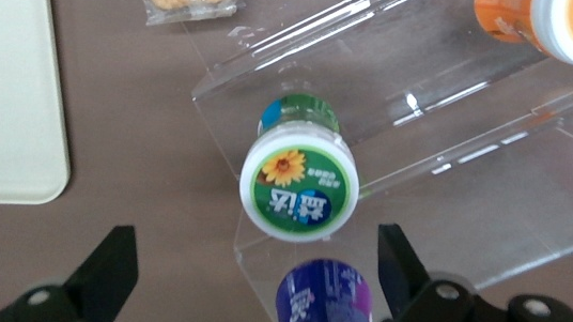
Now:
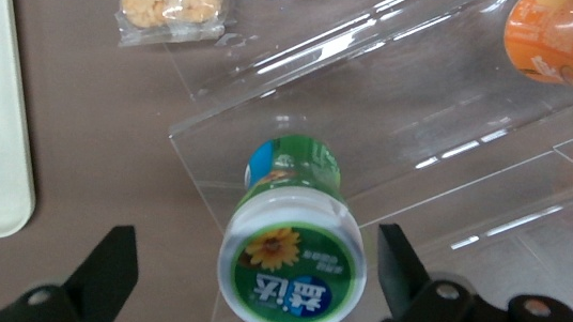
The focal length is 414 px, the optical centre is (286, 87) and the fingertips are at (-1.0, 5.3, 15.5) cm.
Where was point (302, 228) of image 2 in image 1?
[306, 150]
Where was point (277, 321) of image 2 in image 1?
[289, 229]
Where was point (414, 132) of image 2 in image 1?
[402, 88]
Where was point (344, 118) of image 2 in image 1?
[341, 79]
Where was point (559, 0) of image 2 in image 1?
out of view
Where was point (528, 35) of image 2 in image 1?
[491, 1]
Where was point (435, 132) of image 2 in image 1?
[420, 89]
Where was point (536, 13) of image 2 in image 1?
out of view
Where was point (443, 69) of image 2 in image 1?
[423, 33]
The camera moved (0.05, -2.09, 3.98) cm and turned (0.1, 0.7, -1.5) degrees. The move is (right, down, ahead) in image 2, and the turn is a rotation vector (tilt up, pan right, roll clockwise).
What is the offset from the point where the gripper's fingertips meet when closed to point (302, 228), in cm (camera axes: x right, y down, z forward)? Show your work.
In image 1: (306, 150)
Lens distortion: small
With the camera's turn undone = (306, 150) rotated by (-0.1, -0.7, 1.5) degrees = (299, 151)
Shift in y = 151 - 228 = -77 px
Pixels from centre = 151 - 87 = 64 px
Depth = (focal length * move down - pixels from centre * move ahead) / shift = (414 * (-2.09) - 64 * 3.98) / (-77) = (-865.26 - 254.72) / (-77) = -1119.98 / (-77) = 14.5 cm
Right of the camera = (x - centre x) * depth / focal length = (302 - 286) * 14.5 / 414 = 0.6 cm
Down from the camera = (y - centre y) * depth / focal length = (228 - 87) * 14.5 / 414 = 4.9 cm
From the fingertips = (right, down, depth) - fingertips = (0.6, 4.9, 14.5) - (-1.0, 5.3, 15.5) = (1.6, -0.4, -1.0) cm
Between the fingers? yes
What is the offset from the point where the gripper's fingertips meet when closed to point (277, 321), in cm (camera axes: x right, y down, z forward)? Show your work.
In image 1: (289, 229)
Lens distortion: small
With the camera's turn undone = (289, 229) rotated by (-0.1, -0.7, 1.5) degrees = (280, 230)
Shift in y = 230 - 321 = -91 px
Pixels from centre = 230 - 87 = 143 px
Depth = (focal length * move down - pixels from centre * move ahead) / shift = (414 * (-2.09) - 143 * 3.98) / (-91) = (-865.26 - 569.14) / (-91) = -1434.4 / (-91) = 15.8 cm
Right of the camera = (x - centre x) * depth / focal length = (277 - 286) * 15.8 / 414 = -0.3 cm
Down from the camera = (y - centre y) * depth / focal length = (321 - 87) * 15.8 / 414 = 8.9 cm
From the fingertips = (right, down, depth) - fingertips = (-0.3, 8.9, 15.8) - (-1.0, 5.3, 15.5) = (0.7, 3.6, 0.3) cm
Between the fingers? no
